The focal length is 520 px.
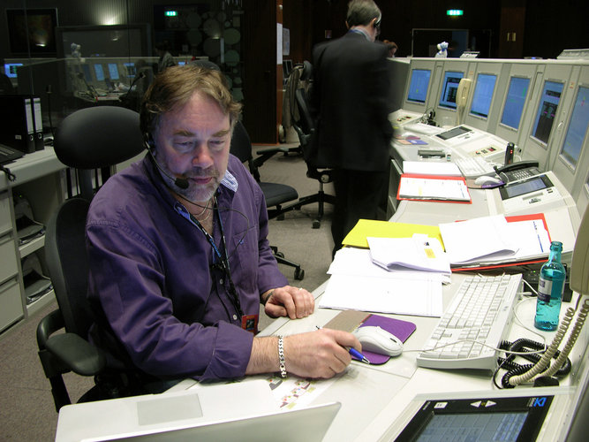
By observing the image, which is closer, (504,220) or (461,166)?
(504,220)

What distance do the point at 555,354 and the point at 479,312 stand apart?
20 cm

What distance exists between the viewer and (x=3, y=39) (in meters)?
3.21

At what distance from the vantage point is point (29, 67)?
3240 mm

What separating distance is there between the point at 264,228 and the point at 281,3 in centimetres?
615

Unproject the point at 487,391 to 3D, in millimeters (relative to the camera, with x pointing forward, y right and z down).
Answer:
(776, 289, 255)

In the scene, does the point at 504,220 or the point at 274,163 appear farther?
the point at 274,163

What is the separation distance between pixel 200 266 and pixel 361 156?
67.6 inches

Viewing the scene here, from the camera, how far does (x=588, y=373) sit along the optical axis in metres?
0.61

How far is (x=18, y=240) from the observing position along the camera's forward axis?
2.58m

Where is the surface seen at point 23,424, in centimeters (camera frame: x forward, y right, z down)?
(192, -100, 75)

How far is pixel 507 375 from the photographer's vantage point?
963mm

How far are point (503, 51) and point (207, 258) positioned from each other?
9.42 metres

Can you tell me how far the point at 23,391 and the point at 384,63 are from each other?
220cm

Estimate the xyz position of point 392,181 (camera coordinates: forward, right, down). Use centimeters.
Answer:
(341, 65, -26)

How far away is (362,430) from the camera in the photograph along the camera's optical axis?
2.74 feet

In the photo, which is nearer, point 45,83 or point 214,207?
point 214,207

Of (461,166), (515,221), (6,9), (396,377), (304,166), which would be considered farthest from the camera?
(304,166)

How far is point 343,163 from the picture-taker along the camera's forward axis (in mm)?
2775

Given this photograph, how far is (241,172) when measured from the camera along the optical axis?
57.3 inches

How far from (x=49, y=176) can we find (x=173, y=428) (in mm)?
2695

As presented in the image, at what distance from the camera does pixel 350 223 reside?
2947mm

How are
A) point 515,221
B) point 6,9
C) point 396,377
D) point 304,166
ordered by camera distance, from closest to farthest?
point 396,377 < point 515,221 < point 6,9 < point 304,166
